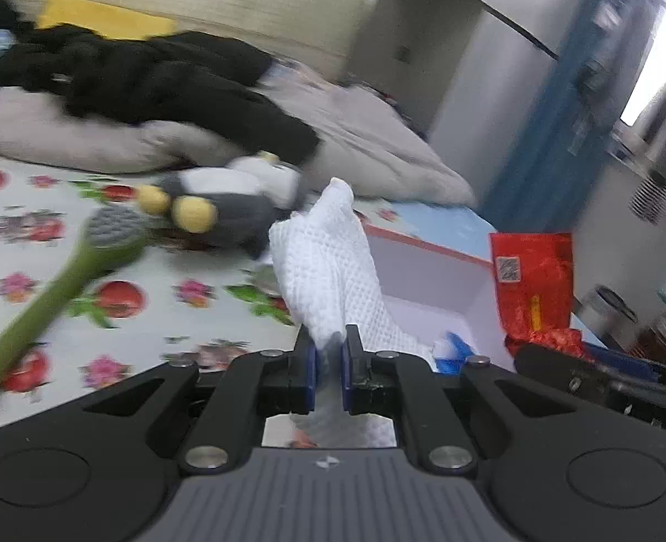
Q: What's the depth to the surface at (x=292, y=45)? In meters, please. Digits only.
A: 1.888
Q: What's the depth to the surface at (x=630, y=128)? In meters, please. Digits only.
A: 1.409
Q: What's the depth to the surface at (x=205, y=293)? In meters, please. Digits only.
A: 0.562
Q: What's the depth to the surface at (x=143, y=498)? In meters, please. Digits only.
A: 0.048
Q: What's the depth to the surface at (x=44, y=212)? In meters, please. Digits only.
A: 0.534
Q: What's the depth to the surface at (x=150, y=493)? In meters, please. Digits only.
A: 0.049
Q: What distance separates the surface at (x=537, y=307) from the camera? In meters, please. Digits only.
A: 0.210
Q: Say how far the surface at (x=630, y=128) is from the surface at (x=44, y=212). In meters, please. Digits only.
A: 2.061
